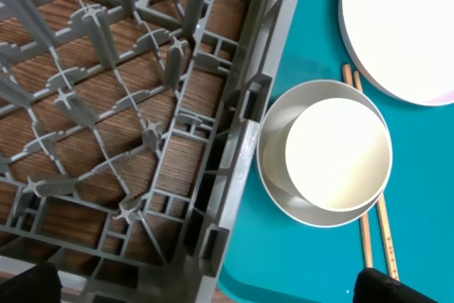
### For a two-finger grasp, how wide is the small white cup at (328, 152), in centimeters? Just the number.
7.9

